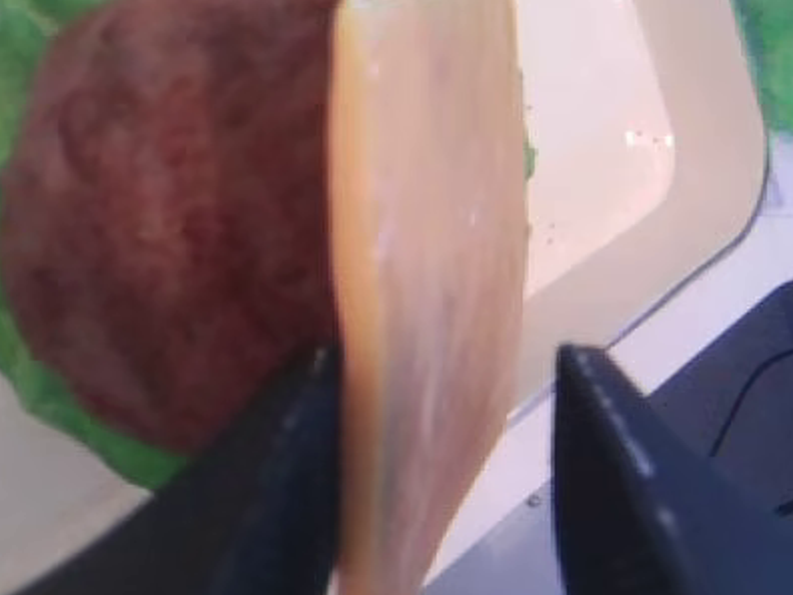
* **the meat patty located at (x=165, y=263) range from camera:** 143 mm
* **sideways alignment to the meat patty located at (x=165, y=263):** 41 mm left
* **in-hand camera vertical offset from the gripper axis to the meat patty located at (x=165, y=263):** 3 mm up
